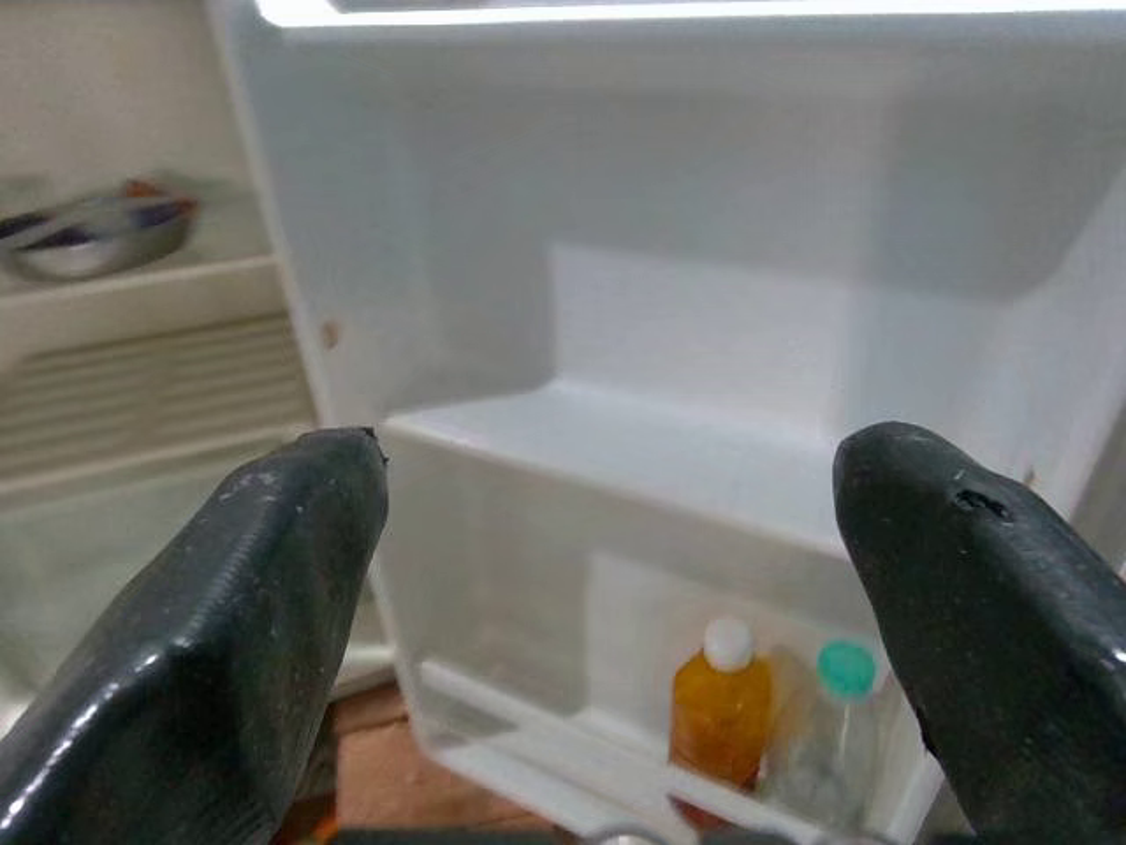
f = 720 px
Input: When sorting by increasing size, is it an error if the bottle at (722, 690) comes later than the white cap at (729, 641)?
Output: No.
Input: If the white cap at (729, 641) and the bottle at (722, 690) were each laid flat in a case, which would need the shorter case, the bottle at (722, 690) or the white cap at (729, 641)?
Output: The white cap.
